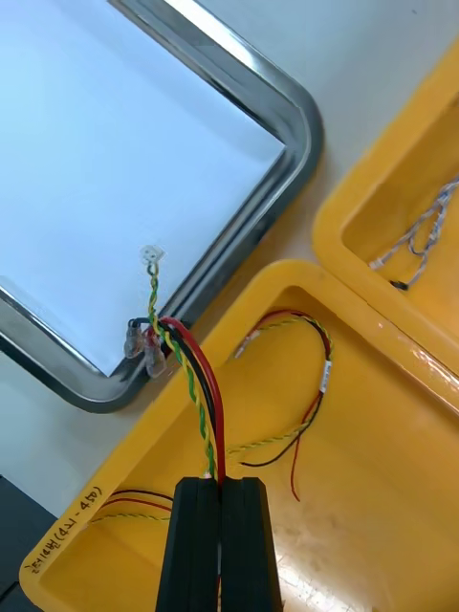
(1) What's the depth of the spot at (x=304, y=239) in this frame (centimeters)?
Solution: ~26.2 cm
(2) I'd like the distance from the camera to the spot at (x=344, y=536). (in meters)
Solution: ~0.301 m
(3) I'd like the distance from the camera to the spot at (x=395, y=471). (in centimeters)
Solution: ~28.5 cm
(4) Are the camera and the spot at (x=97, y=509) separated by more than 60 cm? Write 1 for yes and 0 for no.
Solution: 0
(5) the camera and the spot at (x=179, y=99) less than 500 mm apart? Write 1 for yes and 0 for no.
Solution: 1
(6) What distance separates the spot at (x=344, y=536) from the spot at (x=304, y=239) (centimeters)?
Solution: ~23.9 cm
